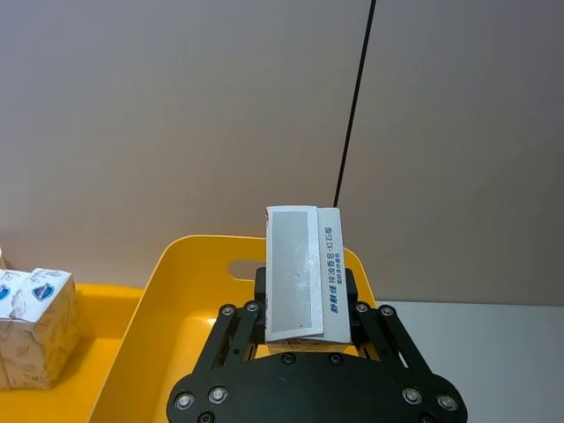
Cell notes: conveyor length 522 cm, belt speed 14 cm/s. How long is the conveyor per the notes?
The conveyor is 522 cm long.
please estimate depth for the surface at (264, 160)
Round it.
36 cm
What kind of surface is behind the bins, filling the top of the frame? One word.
Wall
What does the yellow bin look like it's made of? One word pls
Plastic
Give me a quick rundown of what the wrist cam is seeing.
A black gripper is holding a small, mostly white box with printed text in front of a yellow bin. To the left there's a patterned package with blue marks on its white top, by another yellow container. Behind it all is a plain wall with a thin black line running up it, and a white surface is at the lower right.
